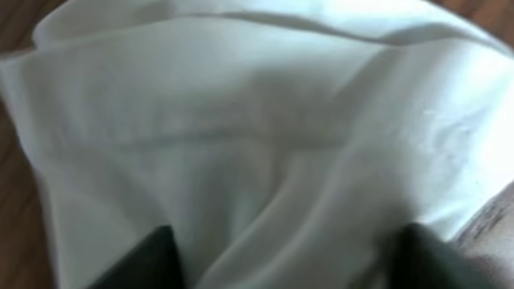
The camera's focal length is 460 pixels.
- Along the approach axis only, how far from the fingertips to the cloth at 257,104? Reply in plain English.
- Counting only the direction the gripper points, the cloth at 257,104 is ahead of the jaw tips by 1.0 cm.
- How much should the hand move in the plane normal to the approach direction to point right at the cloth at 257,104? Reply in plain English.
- The sideways and vertical offset from the gripper's axis to the cloth at 257,104 is 0.6 cm left and 2.9 cm up.
